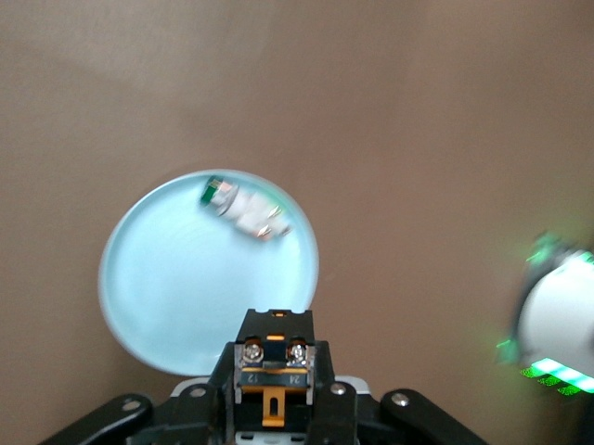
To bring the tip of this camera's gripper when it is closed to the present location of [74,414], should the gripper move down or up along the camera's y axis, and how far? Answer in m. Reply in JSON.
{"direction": "down", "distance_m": 0.098}

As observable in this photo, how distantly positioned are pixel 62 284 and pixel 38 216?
5.6cm

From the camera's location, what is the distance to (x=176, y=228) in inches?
12.20

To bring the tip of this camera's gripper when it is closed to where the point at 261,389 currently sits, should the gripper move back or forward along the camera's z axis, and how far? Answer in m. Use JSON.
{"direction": "back", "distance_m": 0.035}

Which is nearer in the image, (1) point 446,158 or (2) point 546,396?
(1) point 446,158

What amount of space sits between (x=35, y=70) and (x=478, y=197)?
45.8 centimetres

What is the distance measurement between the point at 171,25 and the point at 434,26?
0.888 ft

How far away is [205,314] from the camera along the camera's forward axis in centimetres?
33.1

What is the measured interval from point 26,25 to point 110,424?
11.19 inches

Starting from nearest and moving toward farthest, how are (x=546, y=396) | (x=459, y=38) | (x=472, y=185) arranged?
(x=459, y=38) < (x=472, y=185) < (x=546, y=396)

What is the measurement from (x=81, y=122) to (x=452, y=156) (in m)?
0.37

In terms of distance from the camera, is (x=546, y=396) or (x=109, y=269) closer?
(x=109, y=269)

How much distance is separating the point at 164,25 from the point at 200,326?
257 mm

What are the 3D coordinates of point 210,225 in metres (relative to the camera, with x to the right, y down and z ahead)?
(-0.080, 0.000, 0.321)

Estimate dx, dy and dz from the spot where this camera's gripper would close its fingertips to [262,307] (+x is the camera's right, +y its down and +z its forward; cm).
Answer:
(-2.7, 1.7, 18.7)

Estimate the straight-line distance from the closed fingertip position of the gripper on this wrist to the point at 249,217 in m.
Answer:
0.16

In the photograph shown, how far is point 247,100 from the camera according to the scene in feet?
1.04

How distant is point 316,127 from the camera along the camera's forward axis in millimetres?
347

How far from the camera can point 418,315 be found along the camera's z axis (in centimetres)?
43.4

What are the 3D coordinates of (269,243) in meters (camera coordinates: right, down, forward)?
(-0.029, 0.016, 0.344)

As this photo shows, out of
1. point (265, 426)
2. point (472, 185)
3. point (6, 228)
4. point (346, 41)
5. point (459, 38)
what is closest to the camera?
point (265, 426)

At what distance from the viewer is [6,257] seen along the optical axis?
0.876 feet

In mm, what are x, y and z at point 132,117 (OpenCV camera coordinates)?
(-134, -87, 285)

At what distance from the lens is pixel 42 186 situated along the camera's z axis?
26.9 cm

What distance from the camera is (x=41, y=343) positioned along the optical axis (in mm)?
284

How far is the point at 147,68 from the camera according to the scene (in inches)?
11.18

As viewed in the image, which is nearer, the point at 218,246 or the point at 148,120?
the point at 148,120
